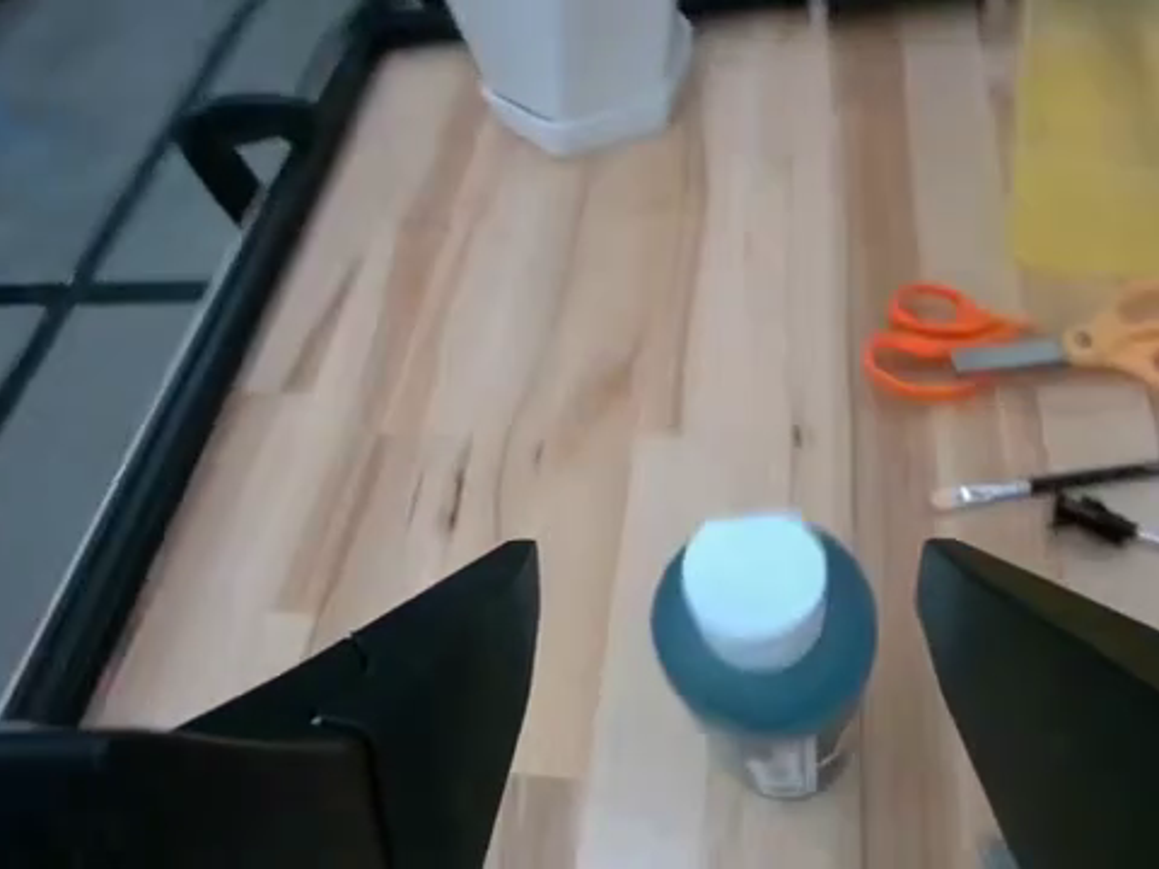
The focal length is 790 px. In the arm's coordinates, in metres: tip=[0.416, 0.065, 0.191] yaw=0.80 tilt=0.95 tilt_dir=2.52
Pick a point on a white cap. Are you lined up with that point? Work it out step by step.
White cap: pixel (754, 558)
Going straight down, the gripper lands at: (777, 687)
Offset right in the picture ≈ -0.002 m
Offset up in the picture ≈ 0.021 m
Picture right, in the arm's axes = (cos(yaw), sin(yaw)) = (cos(0.80), sin(0.80)) = (0.697, 0.717)
Picture up, in the arm's axes = (-sin(yaw), cos(yaw)) = (-0.717, 0.697)
Move = offset right × picture right + offset up × picture up = -0.002 × (0.697, 0.717) + 0.021 × (-0.717, 0.697) = (-0.016, 0.013) m
New position = tip + move = (0.416, 0.065) + (-0.016, 0.013) = (0.400, 0.078) m
Length of the move = √((-0.016)² + 0.013²) = 0.021 m
Lined up (within 0.02 m)? 0.021 ≥ 0.02, so no
